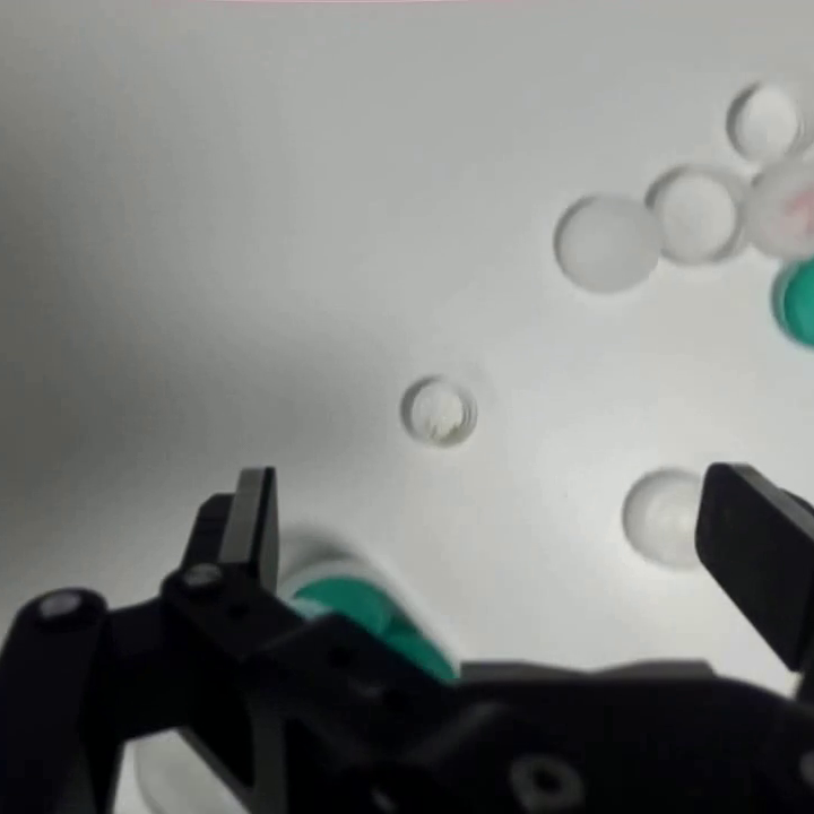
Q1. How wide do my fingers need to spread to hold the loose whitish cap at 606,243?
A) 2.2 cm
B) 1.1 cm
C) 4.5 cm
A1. C) 4.5 cm

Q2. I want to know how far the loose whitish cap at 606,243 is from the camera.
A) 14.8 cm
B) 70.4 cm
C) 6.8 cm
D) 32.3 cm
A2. D) 32.3 cm

